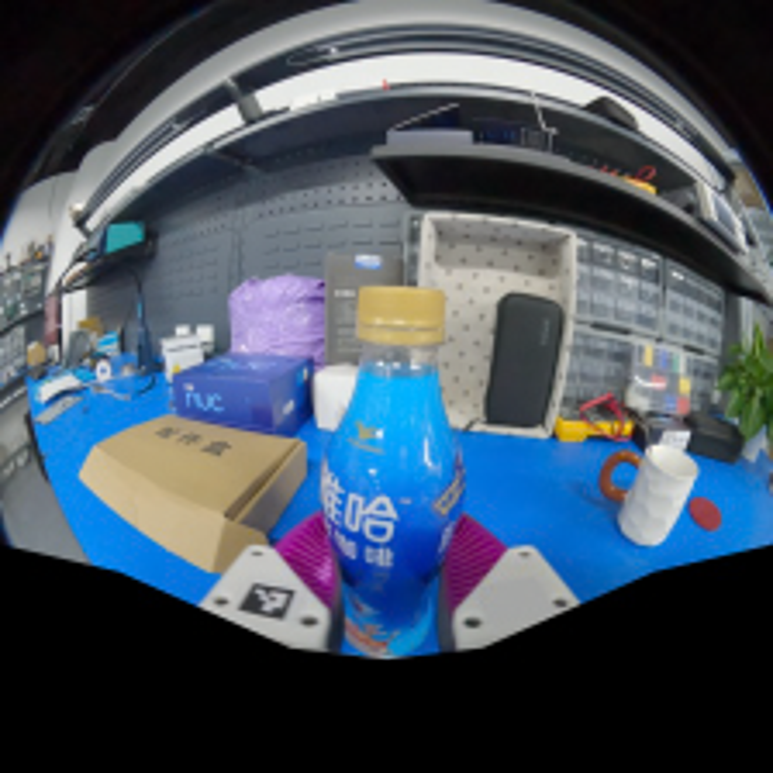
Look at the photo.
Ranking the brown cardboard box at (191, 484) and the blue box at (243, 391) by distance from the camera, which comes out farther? The blue box.
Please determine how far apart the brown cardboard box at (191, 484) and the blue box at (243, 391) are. 18.5 cm.
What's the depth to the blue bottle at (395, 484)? 8.4 cm.
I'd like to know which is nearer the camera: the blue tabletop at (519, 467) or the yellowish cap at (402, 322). The yellowish cap.
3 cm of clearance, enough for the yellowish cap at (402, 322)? Yes.
